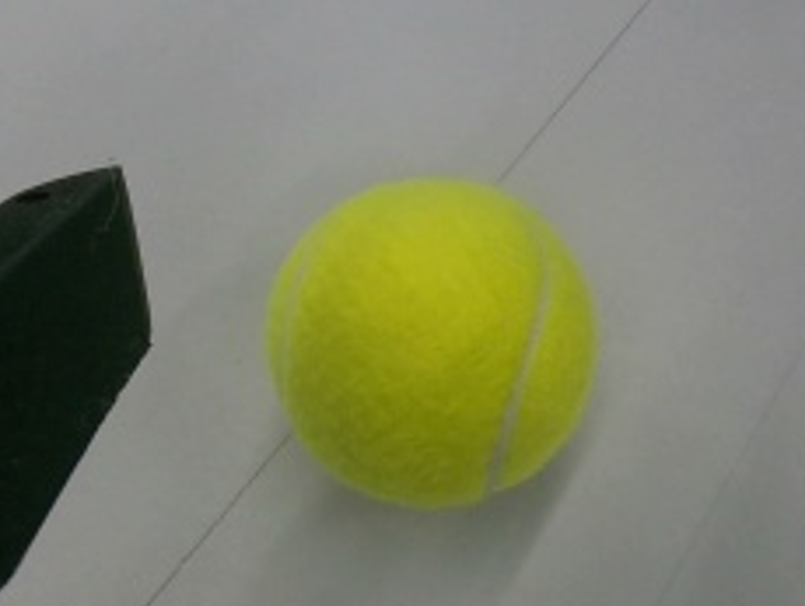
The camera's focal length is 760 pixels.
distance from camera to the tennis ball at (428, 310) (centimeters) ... 12.8
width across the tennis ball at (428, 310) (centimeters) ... 6.1
